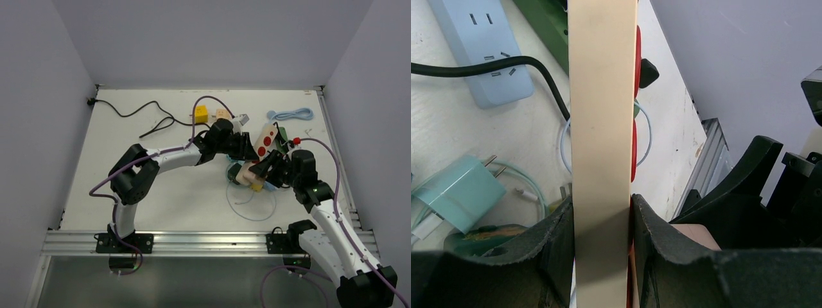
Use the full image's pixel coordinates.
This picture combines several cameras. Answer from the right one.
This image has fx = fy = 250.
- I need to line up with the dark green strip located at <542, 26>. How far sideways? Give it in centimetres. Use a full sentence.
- The horizontal offset in the image from the tool tip to the dark green strip located at <542, 26> is 6.7 centimetres left.
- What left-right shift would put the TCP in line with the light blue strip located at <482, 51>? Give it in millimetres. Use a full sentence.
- The side-to-side move that centers the gripper on the light blue strip located at <482, 51> is 97 millimetres left.
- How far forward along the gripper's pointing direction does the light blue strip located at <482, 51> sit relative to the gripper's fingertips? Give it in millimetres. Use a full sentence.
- Measured along the approach axis, the fingertips are short of the light blue strip located at <482, 51> by 106 millimetres.
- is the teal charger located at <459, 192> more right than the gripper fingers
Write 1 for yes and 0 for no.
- 0
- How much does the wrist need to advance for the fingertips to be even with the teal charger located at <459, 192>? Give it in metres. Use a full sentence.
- The fingertips would draw level with the teal charger located at <459, 192> after a forward move of 0.016 metres.
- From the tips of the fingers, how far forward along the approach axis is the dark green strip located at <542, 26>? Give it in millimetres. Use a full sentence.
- The along-axis distance from the fingertips to the dark green strip located at <542, 26> works out to 177 millimetres.
